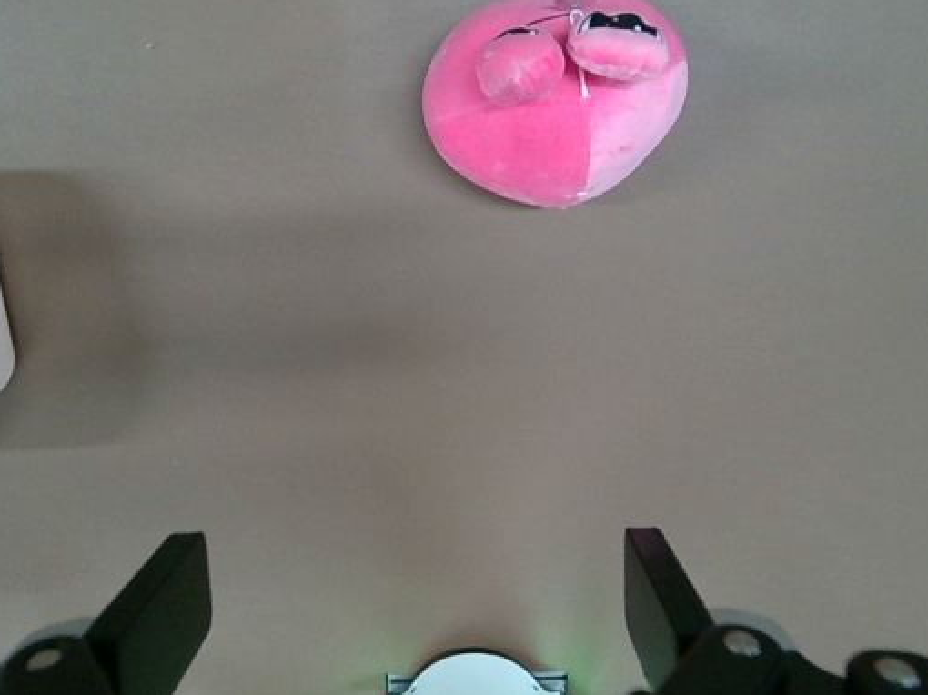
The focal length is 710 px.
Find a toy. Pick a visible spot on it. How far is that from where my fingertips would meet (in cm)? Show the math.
Where the fingertips would meet: at (418, 541), depth: about 16.4 cm
Toy: at (555, 86), depth: about 42.5 cm
Ahead = object depth - fingertip depth = 42.5 - 16.4 = 26.1 cm
Right of the fingertips: about 6.6 cm
Down from the fingertips: about -18.0 cm
Total distance = sqrt(ahead^2 + right^2 + down^2) = sqrt(26.1^2 + 6.6^2 + (-18.0)^2) = 32.4 cm
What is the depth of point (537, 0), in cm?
46.9
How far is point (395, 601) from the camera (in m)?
0.698
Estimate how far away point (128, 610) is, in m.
0.117
